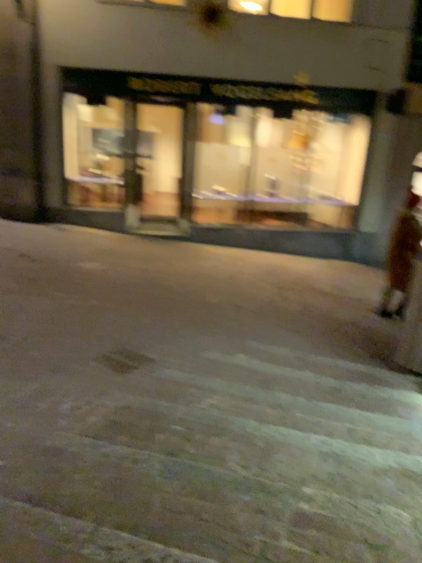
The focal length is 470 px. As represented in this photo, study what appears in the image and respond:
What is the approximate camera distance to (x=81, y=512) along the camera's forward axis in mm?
1959

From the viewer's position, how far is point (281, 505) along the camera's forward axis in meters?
2.13

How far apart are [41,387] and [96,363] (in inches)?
23.7

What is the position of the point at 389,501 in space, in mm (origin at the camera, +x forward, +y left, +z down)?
(2230, -844, 1067)

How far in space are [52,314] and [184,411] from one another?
2070 mm

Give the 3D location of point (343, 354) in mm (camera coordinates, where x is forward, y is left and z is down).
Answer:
(4918, -1382, 820)

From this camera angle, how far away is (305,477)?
2383mm

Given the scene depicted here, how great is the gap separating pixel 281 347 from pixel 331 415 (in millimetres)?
1585

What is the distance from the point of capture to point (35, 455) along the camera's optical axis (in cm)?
237

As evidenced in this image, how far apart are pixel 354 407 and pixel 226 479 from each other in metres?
1.54

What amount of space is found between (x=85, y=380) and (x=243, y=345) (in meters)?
1.82

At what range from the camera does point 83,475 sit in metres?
2.24

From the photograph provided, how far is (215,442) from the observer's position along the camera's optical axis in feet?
8.77

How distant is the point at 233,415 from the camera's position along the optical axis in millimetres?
3059

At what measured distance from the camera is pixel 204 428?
111 inches

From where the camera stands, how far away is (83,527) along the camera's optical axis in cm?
186

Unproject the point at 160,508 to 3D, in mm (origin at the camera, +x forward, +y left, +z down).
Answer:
(2047, 215, 1008)
